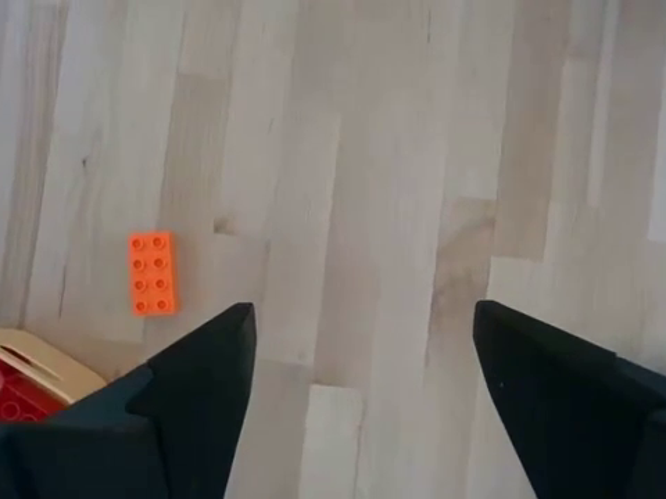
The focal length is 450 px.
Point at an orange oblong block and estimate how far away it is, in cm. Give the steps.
Location: (153, 248)
Opposite edges: (151, 232), (156, 313)
Size in the image = √((156 - 151)² + (313 - 232)²) = 81 px
Real size ≈ 6.4 cm
Depth = focal length · real size / size in the image = 450 · 6.4 / 81 = 35.6 cm
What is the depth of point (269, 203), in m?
0.376
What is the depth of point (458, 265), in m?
0.385
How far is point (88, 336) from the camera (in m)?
0.364
